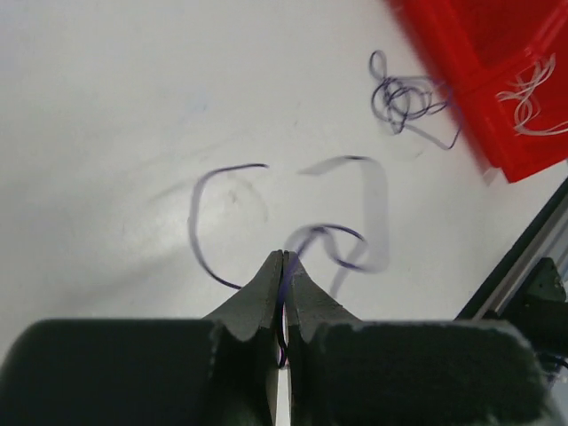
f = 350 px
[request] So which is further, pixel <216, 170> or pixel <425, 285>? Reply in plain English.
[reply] The farther one is pixel <425, 285>.
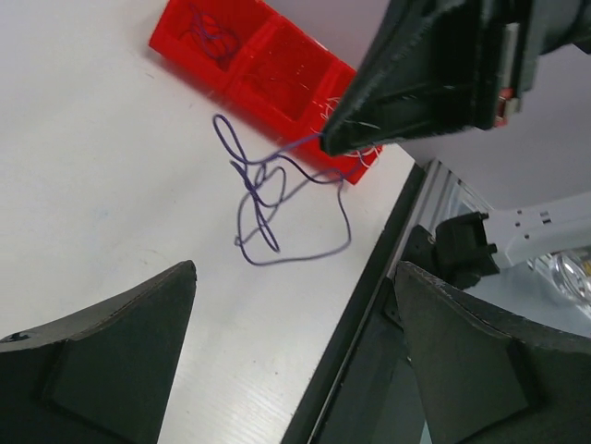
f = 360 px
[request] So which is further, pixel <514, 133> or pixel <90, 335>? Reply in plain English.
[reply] The farther one is pixel <514, 133>.
